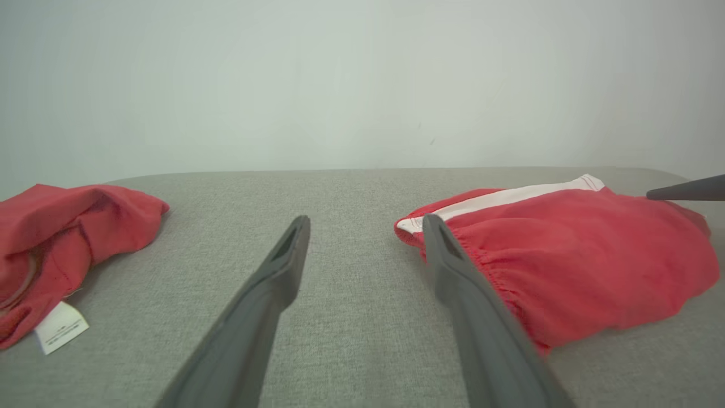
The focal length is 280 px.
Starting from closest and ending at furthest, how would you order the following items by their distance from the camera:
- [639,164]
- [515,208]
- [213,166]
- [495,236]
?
1. [495,236]
2. [515,208]
3. [213,166]
4. [639,164]

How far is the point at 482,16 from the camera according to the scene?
18.59 inches

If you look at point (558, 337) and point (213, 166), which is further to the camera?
point (213, 166)

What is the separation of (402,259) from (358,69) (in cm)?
40.1

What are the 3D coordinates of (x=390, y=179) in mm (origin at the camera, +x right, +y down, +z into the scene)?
(38, -50, 374)

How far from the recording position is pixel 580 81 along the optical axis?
553mm

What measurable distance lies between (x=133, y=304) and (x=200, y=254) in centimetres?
5.9

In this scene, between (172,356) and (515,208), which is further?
(515,208)

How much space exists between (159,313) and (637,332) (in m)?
0.350

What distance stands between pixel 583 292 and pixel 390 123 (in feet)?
1.491

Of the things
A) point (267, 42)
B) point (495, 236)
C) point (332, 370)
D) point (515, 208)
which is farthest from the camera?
point (267, 42)

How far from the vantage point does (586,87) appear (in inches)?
22.05

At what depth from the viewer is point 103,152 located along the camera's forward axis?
0.510 meters

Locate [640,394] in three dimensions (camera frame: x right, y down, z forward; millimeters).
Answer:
(176, 112, 161)

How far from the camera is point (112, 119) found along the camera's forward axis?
1.582ft

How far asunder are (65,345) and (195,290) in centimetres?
8.4

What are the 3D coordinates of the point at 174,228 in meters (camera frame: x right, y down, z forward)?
(-0.188, 0.011, 0.270)

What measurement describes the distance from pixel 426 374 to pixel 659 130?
0.890m

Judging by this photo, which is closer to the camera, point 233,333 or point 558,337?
point 233,333

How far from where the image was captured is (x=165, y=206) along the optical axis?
0.929 feet

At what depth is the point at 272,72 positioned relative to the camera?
0.479 metres

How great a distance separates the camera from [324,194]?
33.1 centimetres

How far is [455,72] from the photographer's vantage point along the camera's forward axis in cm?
51.7
